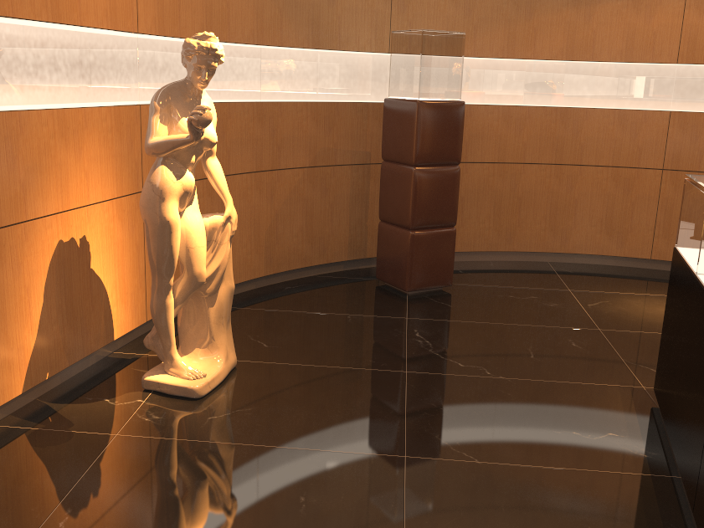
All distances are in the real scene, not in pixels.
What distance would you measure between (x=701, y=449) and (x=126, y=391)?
8.93ft

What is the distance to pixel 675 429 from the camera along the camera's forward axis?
3.38 meters

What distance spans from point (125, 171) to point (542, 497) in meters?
2.83

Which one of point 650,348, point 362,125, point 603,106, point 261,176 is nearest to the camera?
point 650,348

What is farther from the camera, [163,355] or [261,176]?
[261,176]

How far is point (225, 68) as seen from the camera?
16.8 feet

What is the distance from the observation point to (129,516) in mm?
2801

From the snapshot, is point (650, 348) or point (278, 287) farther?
point (278, 287)

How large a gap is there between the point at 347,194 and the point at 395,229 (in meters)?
0.67

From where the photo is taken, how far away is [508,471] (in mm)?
3248

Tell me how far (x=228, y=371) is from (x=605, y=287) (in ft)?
11.7

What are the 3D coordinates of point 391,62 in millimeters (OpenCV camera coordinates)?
(303, -1555, 5715)

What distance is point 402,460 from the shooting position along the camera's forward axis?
3302mm

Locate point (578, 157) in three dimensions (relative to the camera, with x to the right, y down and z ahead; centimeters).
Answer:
(207, -97, 681)

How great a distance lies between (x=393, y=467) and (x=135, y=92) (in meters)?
2.59

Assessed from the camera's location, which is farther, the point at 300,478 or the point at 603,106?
the point at 603,106

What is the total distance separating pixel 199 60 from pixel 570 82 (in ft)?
13.7

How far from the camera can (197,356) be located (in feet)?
13.4

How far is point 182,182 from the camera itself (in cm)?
366

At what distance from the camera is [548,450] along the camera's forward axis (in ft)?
11.3

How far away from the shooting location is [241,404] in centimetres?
379

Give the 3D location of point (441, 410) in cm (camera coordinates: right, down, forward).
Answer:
(46, 75, 382)

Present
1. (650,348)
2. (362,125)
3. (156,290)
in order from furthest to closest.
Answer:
(362,125)
(650,348)
(156,290)
